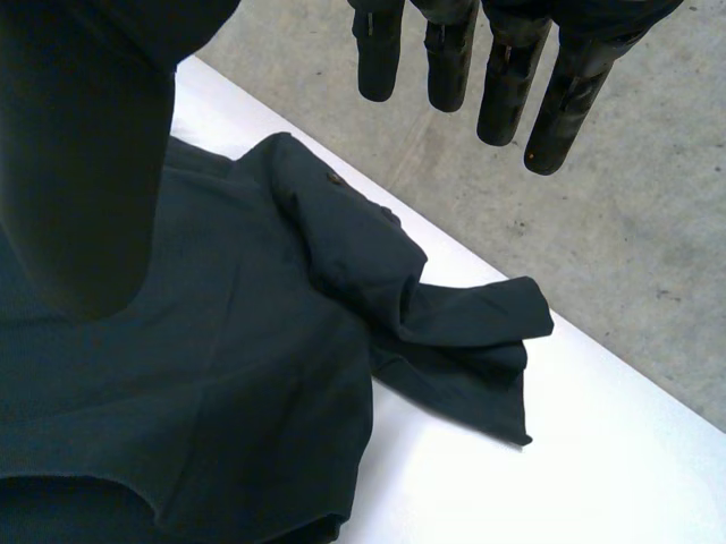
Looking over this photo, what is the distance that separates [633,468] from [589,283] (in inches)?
10.21

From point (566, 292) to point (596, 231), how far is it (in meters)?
0.10

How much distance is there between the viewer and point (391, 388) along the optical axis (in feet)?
1.23

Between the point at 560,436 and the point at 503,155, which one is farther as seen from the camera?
the point at 503,155

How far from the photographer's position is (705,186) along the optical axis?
544 mm

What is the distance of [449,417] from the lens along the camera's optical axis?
382 mm

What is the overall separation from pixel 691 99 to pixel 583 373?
356 millimetres

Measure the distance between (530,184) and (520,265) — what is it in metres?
0.12

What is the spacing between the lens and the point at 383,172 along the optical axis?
74.5 centimetres

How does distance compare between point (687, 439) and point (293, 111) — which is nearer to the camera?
point (687, 439)

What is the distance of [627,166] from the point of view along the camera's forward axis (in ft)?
1.89

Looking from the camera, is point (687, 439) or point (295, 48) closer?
point (687, 439)

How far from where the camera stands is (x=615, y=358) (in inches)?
24.52

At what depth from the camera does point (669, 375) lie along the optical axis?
0.61 m

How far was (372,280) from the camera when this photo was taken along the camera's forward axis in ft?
1.17

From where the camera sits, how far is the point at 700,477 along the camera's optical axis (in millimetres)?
489

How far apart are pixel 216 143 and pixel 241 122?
0.377 ft

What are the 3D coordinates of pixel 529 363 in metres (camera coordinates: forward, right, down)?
(0.524, 0.200, 0.112)

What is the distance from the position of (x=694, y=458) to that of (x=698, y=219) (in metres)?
0.29

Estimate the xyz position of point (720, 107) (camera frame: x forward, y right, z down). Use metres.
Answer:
(0.520, 0.424, -0.189)

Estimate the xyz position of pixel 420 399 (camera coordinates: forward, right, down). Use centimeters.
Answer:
(37.6, 5.1, 11.0)
